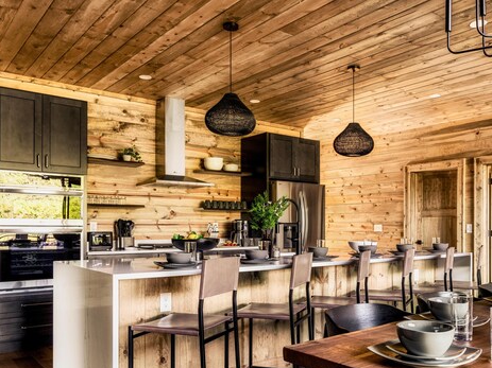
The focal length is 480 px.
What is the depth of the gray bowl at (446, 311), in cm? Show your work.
Edges: (429, 309), (468, 309)
Actual size: about 14.2 cm
Apparent size = 468 - 429 = 39 px
Depth = focal length * actual size / apparent size = 480 * 14.2 / 39 = 174.8 cm
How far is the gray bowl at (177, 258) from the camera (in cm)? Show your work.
Edges: (166, 257), (192, 257)
Actual size: about 15.8 cm
Apparent size = 192 - 166 = 26 px
Depth = focal length * actual size / apparent size = 480 * 15.8 / 26 = 291.7 cm
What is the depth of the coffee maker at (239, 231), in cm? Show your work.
Edges: (239, 219), (239, 245)
Actual size: about 36.4 cm
Apparent size = 245 - 219 = 26 px
Depth = focal length * actual size / apparent size = 480 * 36.4 / 26 = 672.0 cm
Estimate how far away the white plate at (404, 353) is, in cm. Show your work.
Edges: (384, 345), (467, 349)
Actual size: about 22.9 cm
Apparent size = sqrt((467 - 384)^2 + (349 - 345)^2) = 83 px
Depth = focal length * actual size / apparent size = 480 * 22.9 / 83 = 132.4 cm
